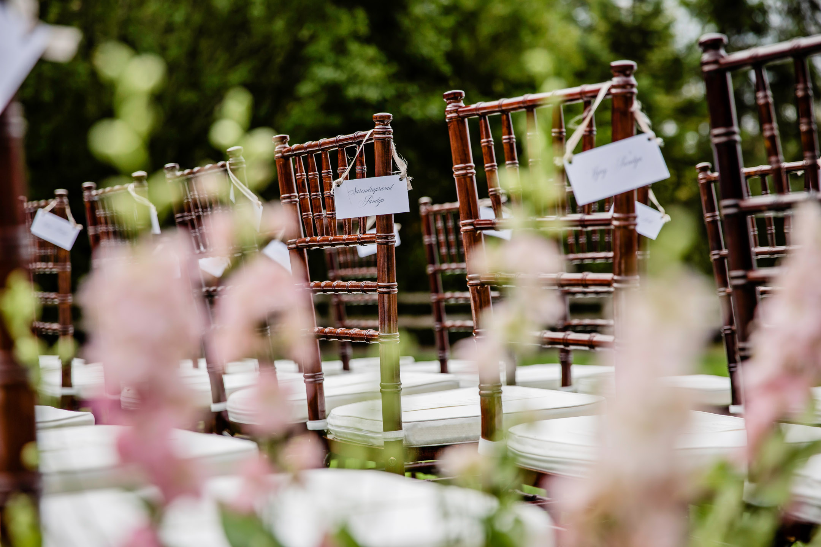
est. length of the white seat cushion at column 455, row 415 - 0.5 m.
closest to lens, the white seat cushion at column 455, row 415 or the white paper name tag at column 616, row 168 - The white paper name tag.
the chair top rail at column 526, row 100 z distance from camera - 1.7 m.
